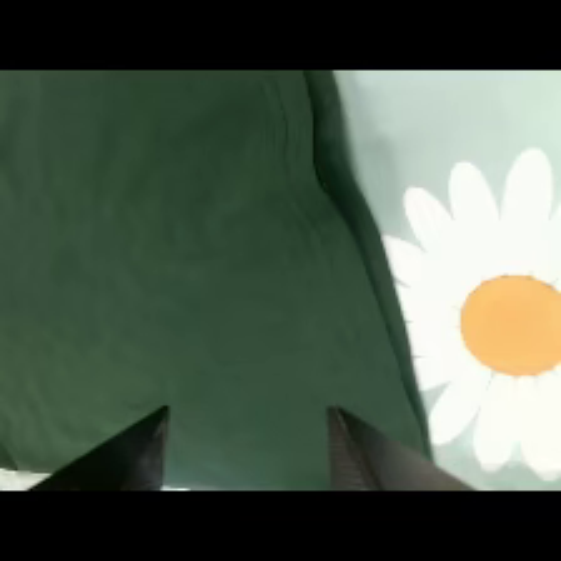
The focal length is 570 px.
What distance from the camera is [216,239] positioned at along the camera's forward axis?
0.28 m

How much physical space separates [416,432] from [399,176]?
0.11 metres

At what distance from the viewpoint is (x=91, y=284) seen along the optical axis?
335 mm

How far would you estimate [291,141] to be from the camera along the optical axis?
23.7 cm

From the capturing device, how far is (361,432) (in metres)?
0.17

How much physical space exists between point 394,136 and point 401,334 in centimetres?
8.1

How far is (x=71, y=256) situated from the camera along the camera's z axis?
13.19 inches

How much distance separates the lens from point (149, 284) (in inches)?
12.24

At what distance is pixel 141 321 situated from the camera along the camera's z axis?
32.4cm

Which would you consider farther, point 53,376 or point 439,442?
point 53,376

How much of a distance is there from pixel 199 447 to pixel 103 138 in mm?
178

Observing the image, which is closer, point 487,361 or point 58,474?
point 58,474

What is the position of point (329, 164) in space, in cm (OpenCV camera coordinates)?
(3.5, -6.0, 23.2)

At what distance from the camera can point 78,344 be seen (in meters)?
0.36

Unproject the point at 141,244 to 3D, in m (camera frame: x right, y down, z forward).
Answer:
(-0.054, -0.036, 0.302)

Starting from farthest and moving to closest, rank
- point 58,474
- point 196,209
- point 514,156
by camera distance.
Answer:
1. point 196,209
2. point 514,156
3. point 58,474

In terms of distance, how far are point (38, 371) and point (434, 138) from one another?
29.8 centimetres

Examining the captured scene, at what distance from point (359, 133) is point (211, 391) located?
16.0 cm

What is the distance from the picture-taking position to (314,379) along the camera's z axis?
276 mm

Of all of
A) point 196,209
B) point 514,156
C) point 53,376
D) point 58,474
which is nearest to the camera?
point 58,474

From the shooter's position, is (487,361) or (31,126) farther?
(31,126)

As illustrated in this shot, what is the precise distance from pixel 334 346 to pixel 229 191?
8.6cm

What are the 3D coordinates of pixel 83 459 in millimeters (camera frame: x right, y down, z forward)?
(-41, 38, 148)
